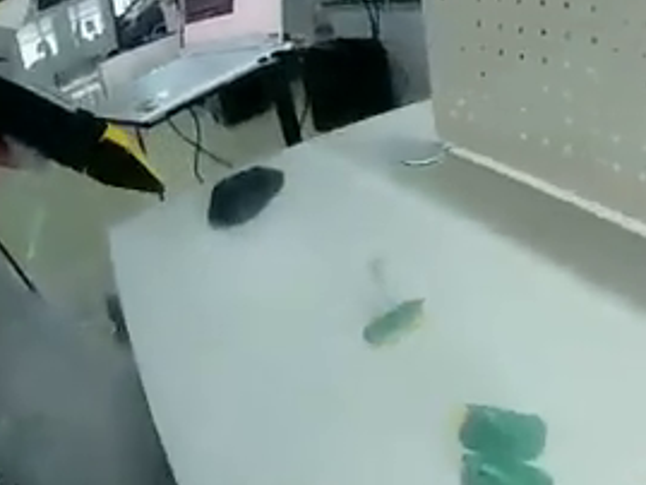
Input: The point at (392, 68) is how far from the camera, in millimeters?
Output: Roughly 2586 mm from the viewpoint.
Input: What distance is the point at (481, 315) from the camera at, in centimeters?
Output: The point at (481, 315) sits about 32.0 cm away.
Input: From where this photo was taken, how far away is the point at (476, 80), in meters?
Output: Depth: 0.466 m.
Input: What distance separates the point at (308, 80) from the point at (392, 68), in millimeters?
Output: It comes to 517 mm.
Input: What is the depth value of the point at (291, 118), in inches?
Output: Roughly 37.7 in.
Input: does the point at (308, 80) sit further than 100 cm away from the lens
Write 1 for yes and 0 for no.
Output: 1
